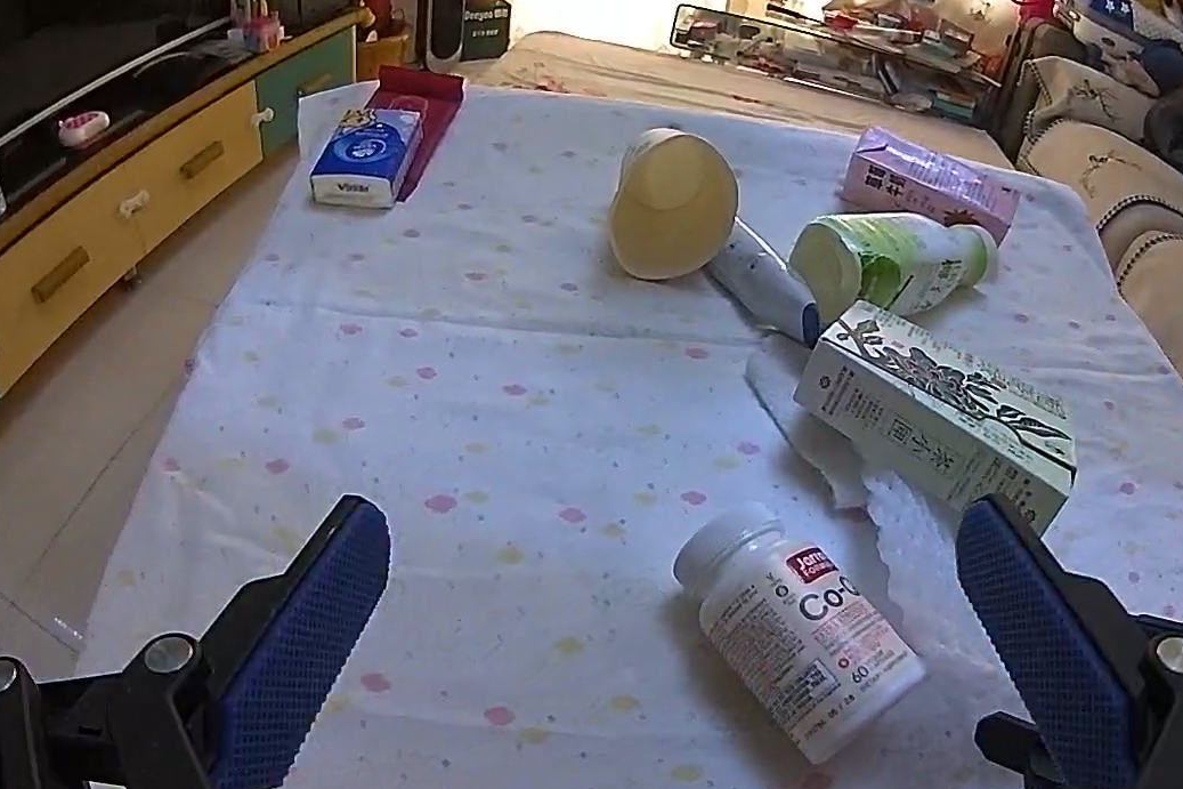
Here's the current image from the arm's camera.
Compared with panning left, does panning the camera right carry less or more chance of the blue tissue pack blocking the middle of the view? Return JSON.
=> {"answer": "less"}
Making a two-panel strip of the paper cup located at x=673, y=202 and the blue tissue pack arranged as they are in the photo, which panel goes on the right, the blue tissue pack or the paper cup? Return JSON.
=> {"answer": "the paper cup"}
